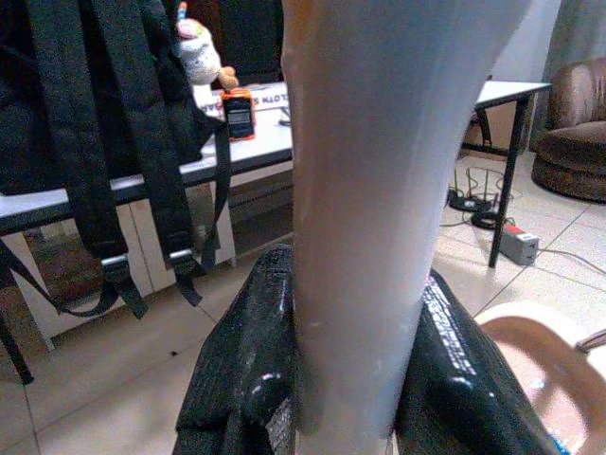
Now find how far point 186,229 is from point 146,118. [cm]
12.9 cm
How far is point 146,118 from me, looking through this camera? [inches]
15.8 in
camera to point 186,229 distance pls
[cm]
45.3 cm
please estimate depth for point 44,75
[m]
0.356 m
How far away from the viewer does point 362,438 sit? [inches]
2.8 in
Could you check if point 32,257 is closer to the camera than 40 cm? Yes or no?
no
